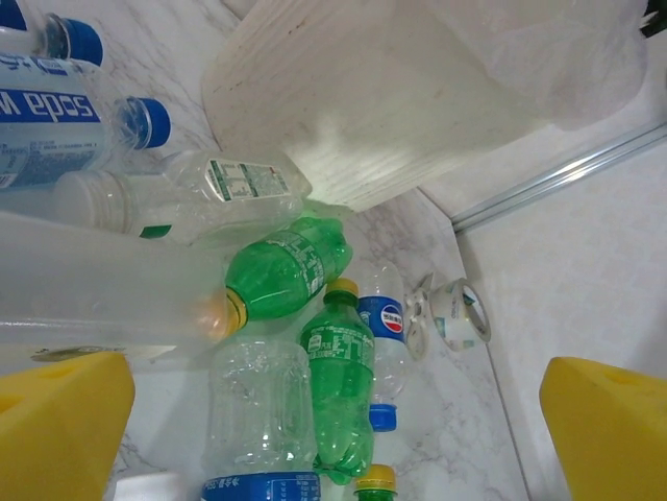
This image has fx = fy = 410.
Question: How close are the fingertips to the bin at (386,94), distance-wise? I need it in inches. Answer in JSON.
Answer: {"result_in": 10}

Question: How far to go forward till I'm level with the green bottle at (339,387)? I need it in inches. Answer in JSON.
Answer: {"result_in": 5}

Question: Up or down, and how much, to bring the fingers in line with the green bottle at (339,387) in the wrist camera picture? I need it in inches. Answer in JSON. Positive means up.
Answer: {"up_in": -6}

